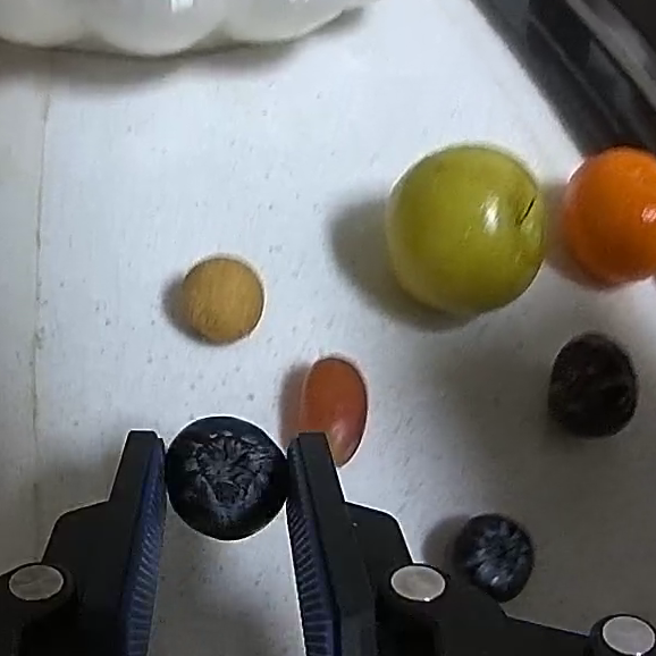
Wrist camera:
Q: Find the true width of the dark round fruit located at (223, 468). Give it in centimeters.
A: Roughly 2.0 cm.
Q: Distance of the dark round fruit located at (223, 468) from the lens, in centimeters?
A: Around 11.4 cm.
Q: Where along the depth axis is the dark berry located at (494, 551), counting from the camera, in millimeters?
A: It's about 145 mm away.
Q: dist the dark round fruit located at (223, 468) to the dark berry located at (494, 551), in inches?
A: ~3.0 in
